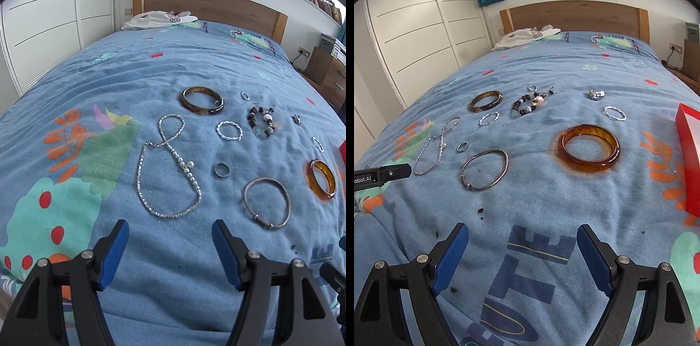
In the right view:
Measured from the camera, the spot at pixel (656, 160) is 15.6 centimetres away.
